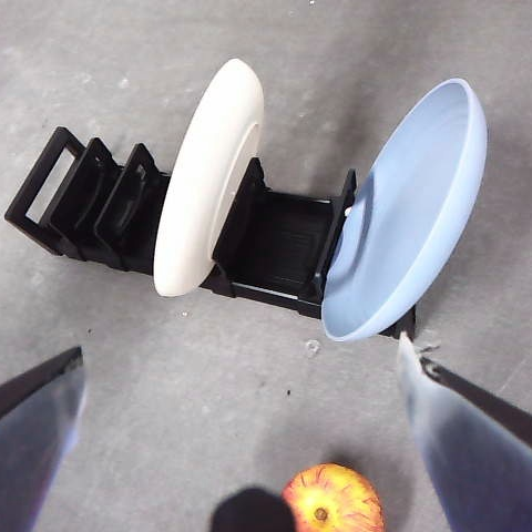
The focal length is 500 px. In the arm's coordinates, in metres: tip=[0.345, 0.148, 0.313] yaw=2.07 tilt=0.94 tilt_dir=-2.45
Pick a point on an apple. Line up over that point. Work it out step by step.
Apple: at (330, 500)
Spot straight below the gripper: (333, 484)
Error right in the image ≈ -0.003 m
Error up in the image ≈ -0.010 m
Image right, in the arm's axes = (cos(yaw), sin(yaw)) = (cos(2.07), sin(2.07)) = (-0.479, 0.878)
Image up, in the arm's axes = (-sin(yaw), cos(yaw)) = (-0.878, -0.479)
Move = error right · image right + error up · image up = -0.003 · (-0.479, 0.878) + (-0.010) · (-0.878, -0.479) = (0.010, 0.002) m
Target = tip + move = (0.345, 0.148) + (0.010, 0.002) = (0.355, 0.150) m
Distance to move = √(0.010² + 0.002²) = 0.010 m
Lined up before the move (within 0.02 m)? 0.010 < 0.02, so yes
